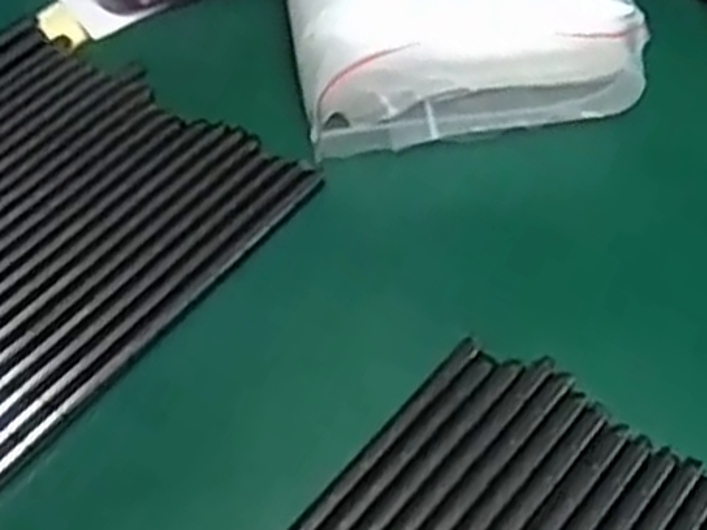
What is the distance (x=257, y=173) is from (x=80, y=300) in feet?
0.270

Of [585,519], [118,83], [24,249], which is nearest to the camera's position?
[585,519]

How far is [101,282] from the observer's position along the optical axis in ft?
1.299

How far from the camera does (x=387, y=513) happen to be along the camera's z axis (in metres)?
0.328

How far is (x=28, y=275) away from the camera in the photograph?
1.312 ft

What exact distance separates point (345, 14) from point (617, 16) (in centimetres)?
10.9

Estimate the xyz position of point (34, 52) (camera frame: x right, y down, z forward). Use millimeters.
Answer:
(-137, -92, 478)

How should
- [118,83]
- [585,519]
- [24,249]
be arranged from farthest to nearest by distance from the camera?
[118,83] → [24,249] → [585,519]

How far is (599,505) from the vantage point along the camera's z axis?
0.322m

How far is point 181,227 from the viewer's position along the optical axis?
0.409 metres

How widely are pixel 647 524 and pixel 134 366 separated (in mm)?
175

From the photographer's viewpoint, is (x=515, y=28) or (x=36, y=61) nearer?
(x=515, y=28)

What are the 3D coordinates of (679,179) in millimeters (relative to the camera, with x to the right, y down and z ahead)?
(127, -33, 412)

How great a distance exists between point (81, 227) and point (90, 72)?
0.306ft

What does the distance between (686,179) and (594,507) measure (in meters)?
0.150

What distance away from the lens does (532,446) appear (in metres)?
0.337

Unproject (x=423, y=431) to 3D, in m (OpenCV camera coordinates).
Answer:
(0.022, 0.052, 0.344)

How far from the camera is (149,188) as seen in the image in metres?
0.422

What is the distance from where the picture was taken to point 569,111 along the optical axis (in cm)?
42.5

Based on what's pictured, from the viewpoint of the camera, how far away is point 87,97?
17.98 inches

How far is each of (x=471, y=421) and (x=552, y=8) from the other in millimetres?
176

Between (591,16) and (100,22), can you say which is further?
(100,22)

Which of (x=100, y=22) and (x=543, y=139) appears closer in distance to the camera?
(x=543, y=139)
